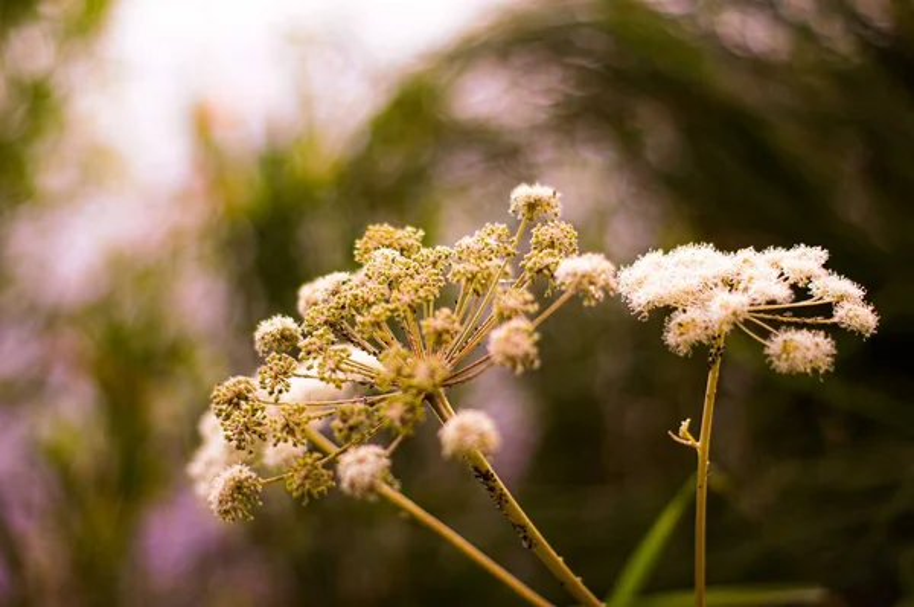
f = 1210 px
range the small white floret @ (800, 351) to the white flower umbel @ (744, 293): 22 millimetres.
the white flower umbel @ (744, 293) maximum length: 68 millimetres.
depth of the white flower umbel @ (744, 293): 317 millimetres.
larger object (the small white floret @ (800, 351) vs the flower cluster @ (390, 356)): The flower cluster.
the flower cluster @ (390, 356) depth estimate: 303 millimetres.
